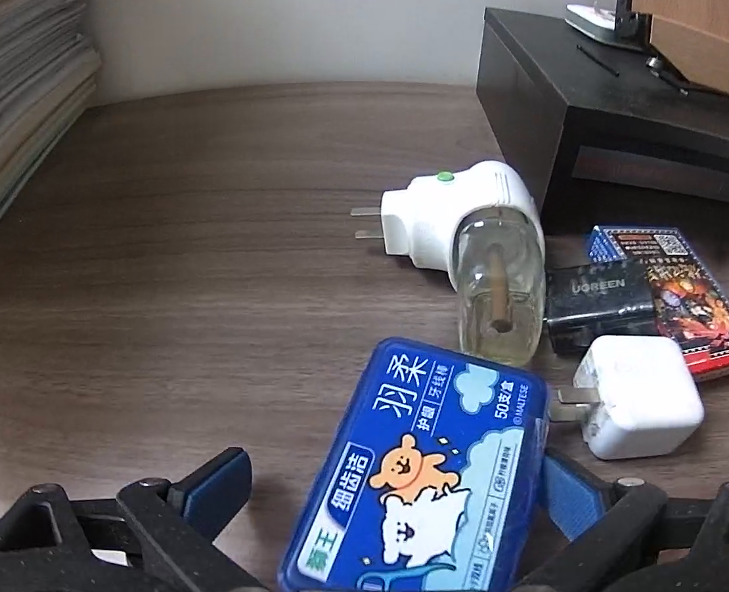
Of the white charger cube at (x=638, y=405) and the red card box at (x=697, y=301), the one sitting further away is the red card box.
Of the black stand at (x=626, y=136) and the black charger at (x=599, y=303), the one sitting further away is the black stand.
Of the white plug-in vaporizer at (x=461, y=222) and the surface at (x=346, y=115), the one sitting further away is the surface at (x=346, y=115).
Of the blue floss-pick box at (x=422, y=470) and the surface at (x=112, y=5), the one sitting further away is the surface at (x=112, y=5).
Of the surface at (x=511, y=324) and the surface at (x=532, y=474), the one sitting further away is the surface at (x=511, y=324).
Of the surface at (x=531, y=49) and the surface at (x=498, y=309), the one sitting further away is the surface at (x=531, y=49).
